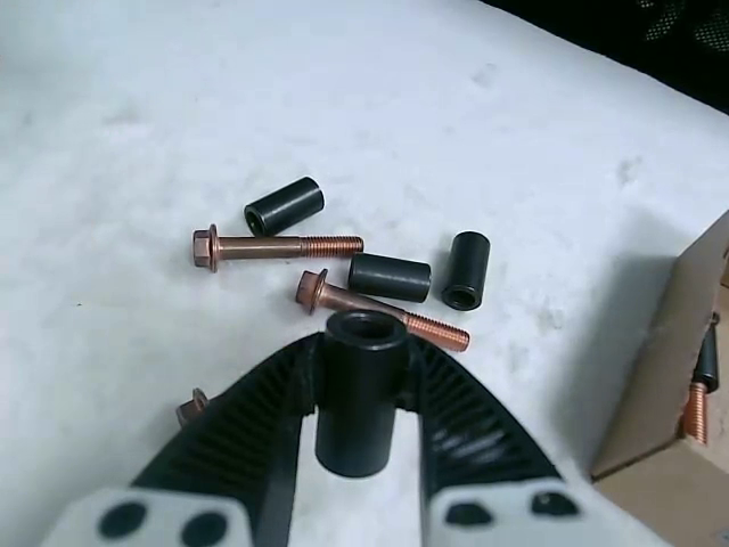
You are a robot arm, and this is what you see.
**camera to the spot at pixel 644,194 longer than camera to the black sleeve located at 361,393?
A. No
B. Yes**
B

